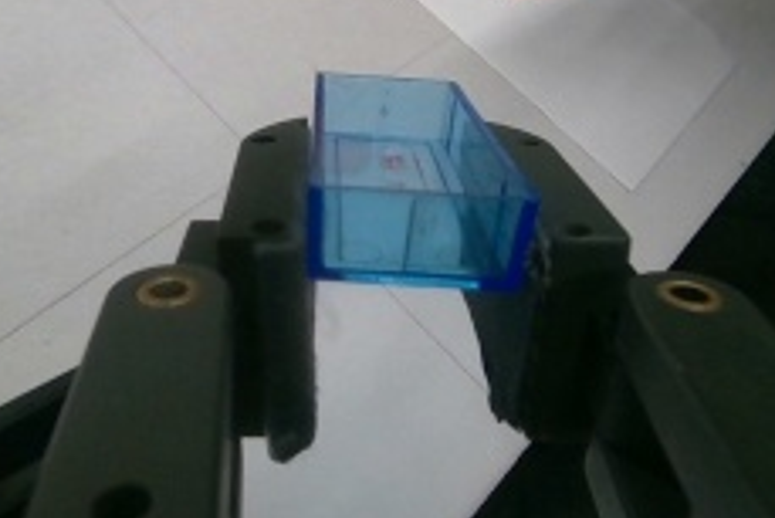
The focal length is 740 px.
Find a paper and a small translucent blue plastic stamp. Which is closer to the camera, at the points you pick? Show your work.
Paper: pixel (593, 42), depth ≈ 28.3 cm
Small translucent blue plastic stamp: pixel (421, 194), depth ≈ 9.1 cm
Compare the depths: 9.1 < 28.3
Closer to the camera: small translucent blue plastic stamp
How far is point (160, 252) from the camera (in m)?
0.192
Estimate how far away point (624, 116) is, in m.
0.268
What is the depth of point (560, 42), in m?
0.277
